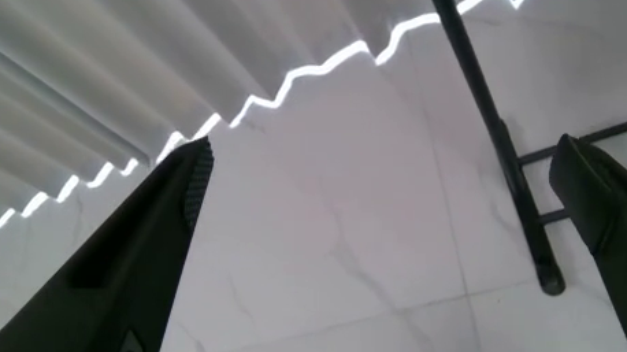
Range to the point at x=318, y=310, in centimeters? About 99.7 centimeters.
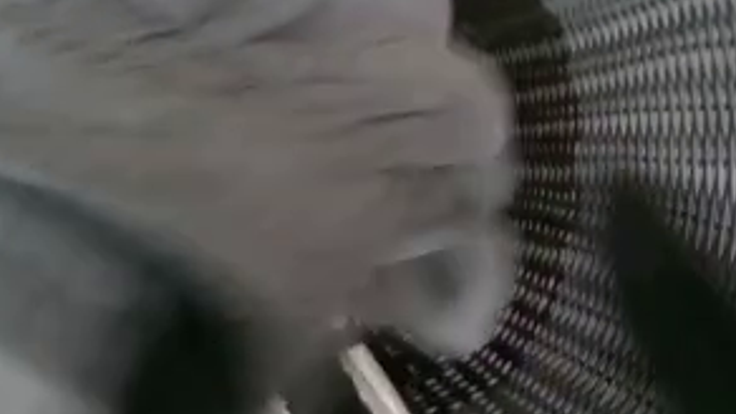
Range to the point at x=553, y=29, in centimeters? About 53.7 centimeters.
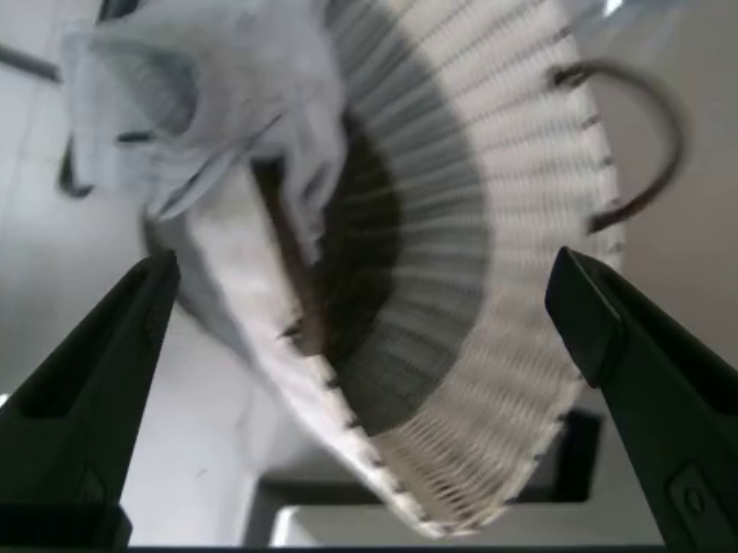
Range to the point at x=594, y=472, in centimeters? About 120.3 centimeters.
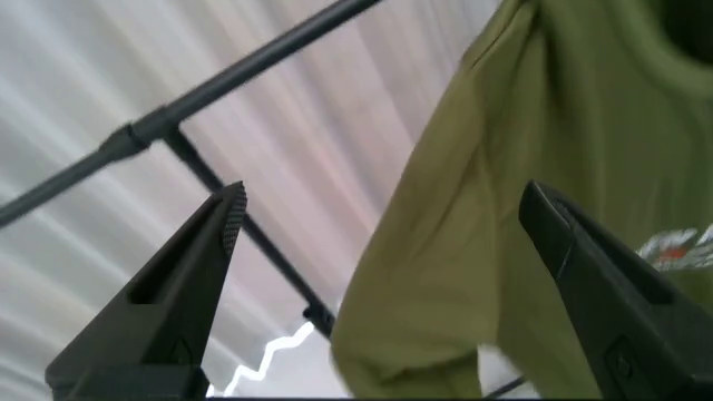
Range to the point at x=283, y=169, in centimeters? About 117.9 centimeters.
